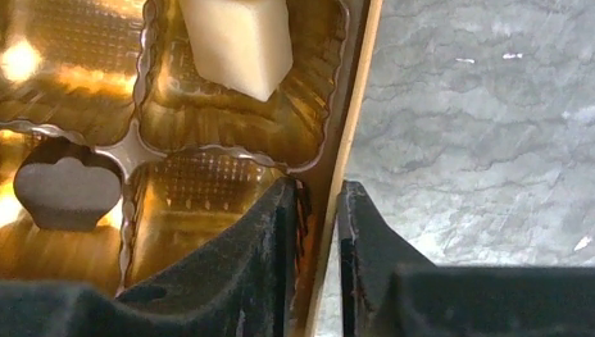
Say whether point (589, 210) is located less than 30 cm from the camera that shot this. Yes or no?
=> yes
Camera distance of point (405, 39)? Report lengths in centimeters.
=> 17.8 cm
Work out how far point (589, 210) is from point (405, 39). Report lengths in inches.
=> 4.0 in
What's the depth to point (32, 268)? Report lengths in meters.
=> 0.169 m
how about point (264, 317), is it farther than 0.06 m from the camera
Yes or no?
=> yes
